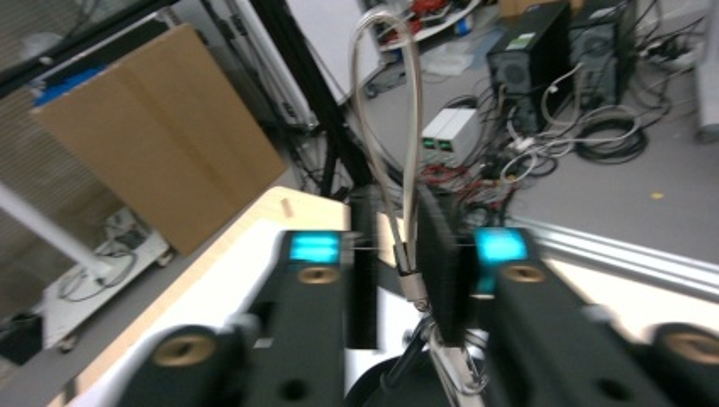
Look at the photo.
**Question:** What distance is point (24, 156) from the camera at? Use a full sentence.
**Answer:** Point (24, 156) sits 1919 millimetres from the camera.

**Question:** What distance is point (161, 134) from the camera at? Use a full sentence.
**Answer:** Point (161, 134) sits 1639 millimetres from the camera.

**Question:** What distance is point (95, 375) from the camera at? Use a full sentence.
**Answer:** Point (95, 375) sits 522 millimetres from the camera.

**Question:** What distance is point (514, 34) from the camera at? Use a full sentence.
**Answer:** Point (514, 34) sits 1359 millimetres from the camera.

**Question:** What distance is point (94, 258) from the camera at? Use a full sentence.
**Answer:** Point (94, 258) sits 1896 millimetres from the camera.

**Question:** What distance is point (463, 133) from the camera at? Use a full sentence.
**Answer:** Point (463, 133) sits 1466 millimetres from the camera.

